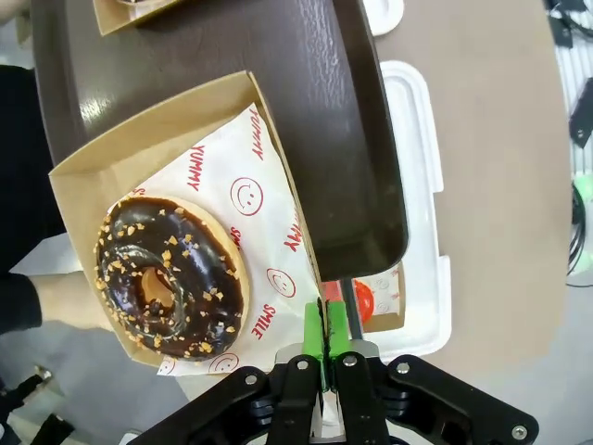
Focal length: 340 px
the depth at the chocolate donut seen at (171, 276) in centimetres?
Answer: 14.0
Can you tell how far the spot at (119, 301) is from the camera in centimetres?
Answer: 15.3
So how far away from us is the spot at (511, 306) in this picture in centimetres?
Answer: 49.4
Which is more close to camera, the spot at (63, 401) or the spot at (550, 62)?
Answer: spot at (550, 62)
